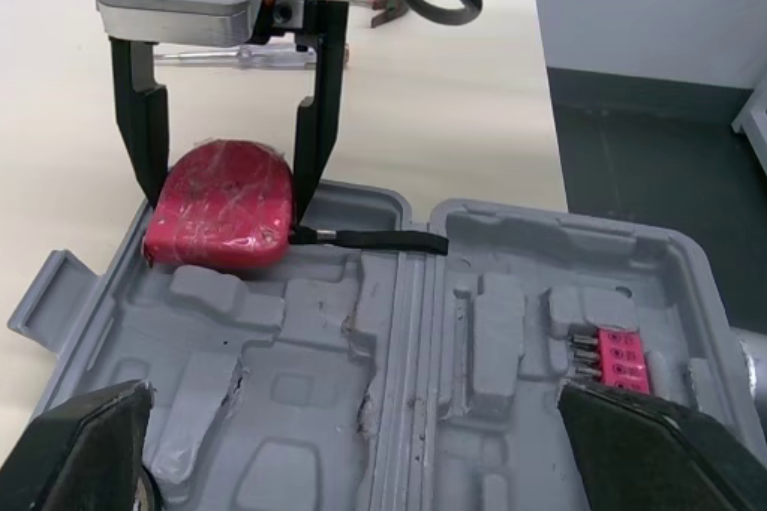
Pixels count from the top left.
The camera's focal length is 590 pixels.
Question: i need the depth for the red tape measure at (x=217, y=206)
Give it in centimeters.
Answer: 24.0

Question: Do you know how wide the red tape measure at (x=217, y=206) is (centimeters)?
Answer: 5.7

